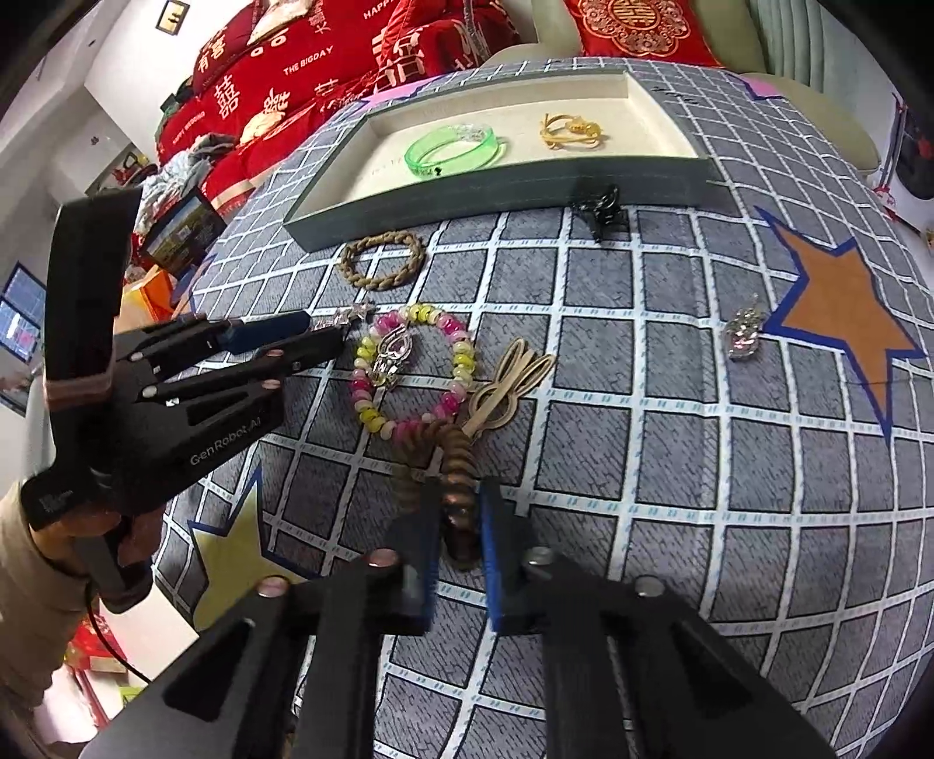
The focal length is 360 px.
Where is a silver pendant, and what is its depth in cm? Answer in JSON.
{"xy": [394, 351], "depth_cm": 17.4}
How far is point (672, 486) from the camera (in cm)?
11.2
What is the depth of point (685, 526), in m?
0.10
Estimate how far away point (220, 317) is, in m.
0.27
